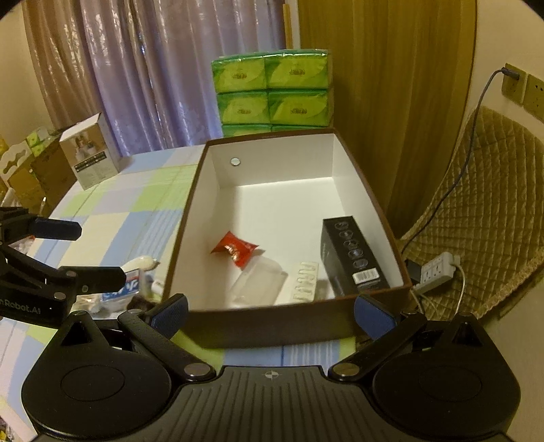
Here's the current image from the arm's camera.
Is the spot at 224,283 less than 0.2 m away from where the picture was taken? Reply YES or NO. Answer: NO
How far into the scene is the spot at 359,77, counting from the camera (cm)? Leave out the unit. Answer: 51.1
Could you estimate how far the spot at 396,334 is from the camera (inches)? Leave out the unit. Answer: 2.8
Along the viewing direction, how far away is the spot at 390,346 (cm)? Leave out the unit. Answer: 6.6
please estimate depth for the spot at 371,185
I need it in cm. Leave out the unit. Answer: 76.9
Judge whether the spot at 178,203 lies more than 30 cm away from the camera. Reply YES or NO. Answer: YES
